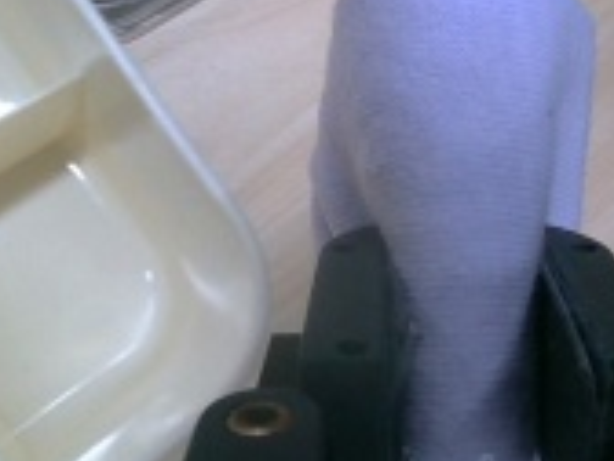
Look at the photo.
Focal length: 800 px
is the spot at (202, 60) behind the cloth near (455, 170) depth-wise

Yes.

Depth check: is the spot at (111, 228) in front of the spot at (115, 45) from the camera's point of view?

No.

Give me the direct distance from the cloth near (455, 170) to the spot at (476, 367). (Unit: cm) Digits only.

2.3

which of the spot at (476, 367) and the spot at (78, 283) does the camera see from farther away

spot at (78, 283)

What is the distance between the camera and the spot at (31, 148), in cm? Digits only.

20.1

